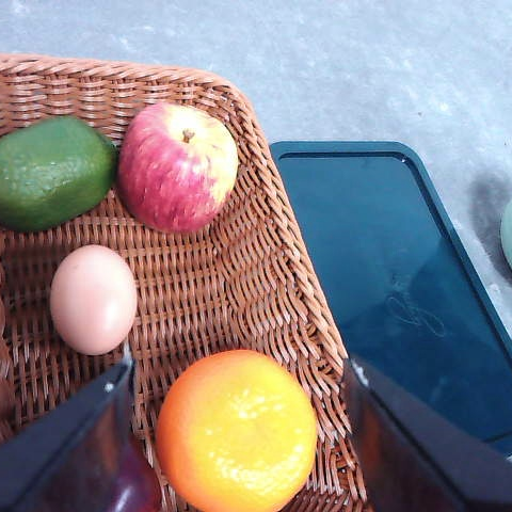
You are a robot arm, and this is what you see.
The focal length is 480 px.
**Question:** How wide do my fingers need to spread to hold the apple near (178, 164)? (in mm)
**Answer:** approx. 68 mm

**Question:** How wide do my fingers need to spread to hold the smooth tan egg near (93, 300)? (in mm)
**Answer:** approx. 43 mm

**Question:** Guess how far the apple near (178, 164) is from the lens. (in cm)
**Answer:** approx. 26.7 cm

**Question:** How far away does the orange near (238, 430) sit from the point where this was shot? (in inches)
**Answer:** approx. 8.6 in

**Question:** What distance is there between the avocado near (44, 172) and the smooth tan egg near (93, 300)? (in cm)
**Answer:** approx. 7.3 cm

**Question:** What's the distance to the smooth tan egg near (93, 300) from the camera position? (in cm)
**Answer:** approx. 24.4 cm

